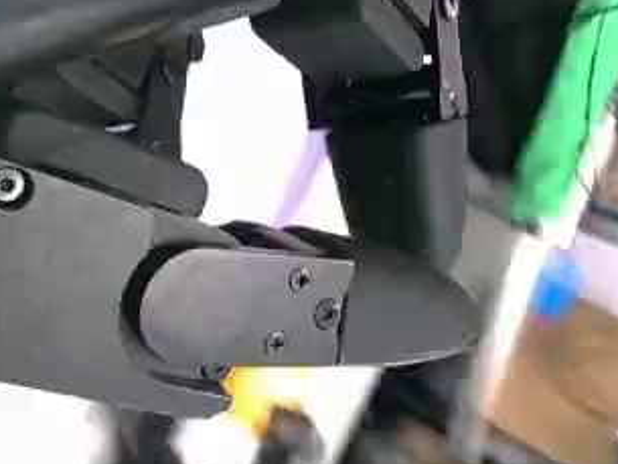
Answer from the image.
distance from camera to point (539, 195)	103.0 centimeters
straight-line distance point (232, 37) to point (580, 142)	75.6 centimeters
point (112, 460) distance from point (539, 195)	76.0 centimeters
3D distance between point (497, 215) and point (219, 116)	75.7 centimeters
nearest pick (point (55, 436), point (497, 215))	point (55, 436)
